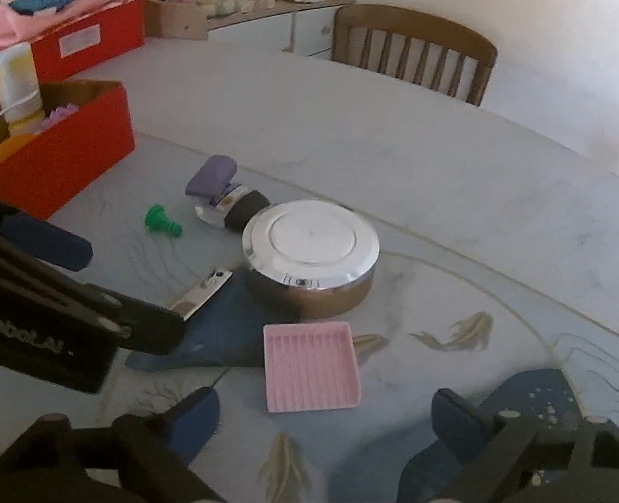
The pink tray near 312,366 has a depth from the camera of eighteen centimetres.
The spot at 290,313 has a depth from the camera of twenty-one centimetres.
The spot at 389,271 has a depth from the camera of twenty-four centimetres.
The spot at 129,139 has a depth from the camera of thirty-three centimetres.
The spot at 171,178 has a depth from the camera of thirty centimetres.
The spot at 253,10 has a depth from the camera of seventy-five centimetres.
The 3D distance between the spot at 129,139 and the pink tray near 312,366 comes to twenty-seven centimetres.
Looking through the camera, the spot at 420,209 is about twenty-nine centimetres away.
